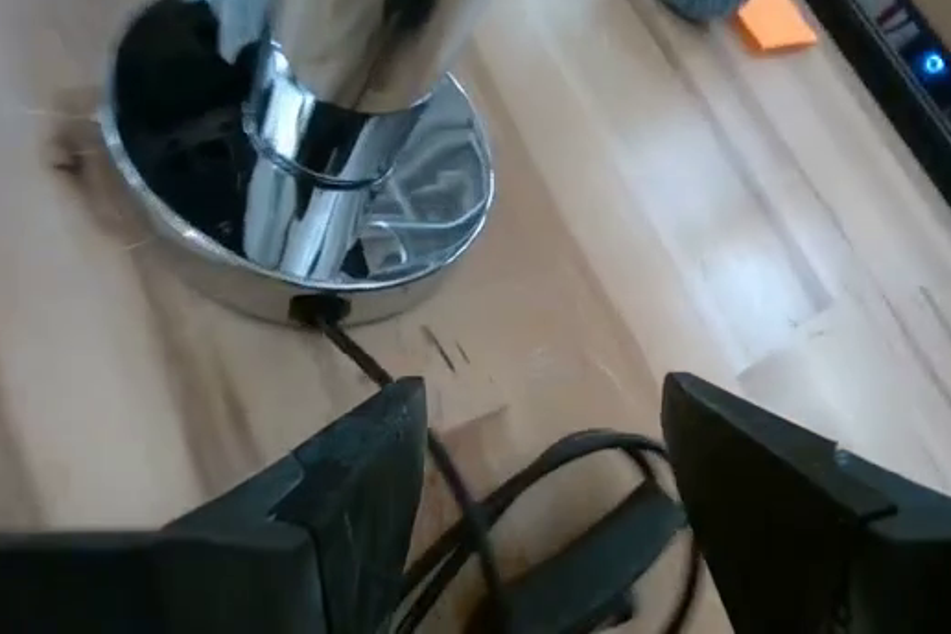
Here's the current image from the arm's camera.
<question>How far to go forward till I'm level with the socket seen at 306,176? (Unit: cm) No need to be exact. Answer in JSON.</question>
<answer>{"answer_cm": 5}</answer>
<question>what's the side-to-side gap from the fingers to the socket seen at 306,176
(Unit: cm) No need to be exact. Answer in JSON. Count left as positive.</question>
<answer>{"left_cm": 6}</answer>
